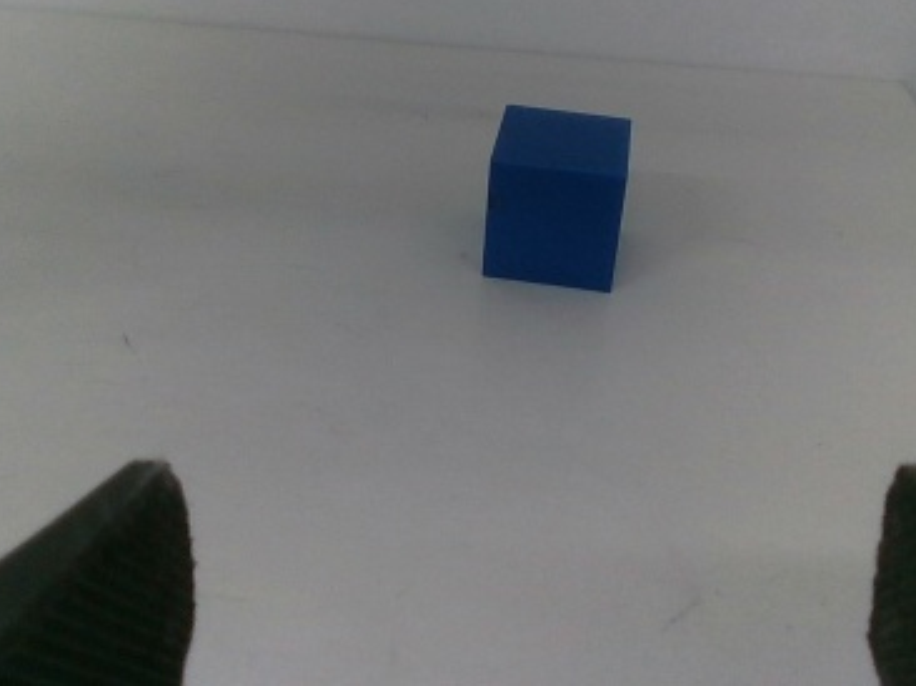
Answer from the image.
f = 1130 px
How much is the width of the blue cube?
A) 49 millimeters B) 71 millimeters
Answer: A
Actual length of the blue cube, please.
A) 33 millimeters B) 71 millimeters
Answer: B
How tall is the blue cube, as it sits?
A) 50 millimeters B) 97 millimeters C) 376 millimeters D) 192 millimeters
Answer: A
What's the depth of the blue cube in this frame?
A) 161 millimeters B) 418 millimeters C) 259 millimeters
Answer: B
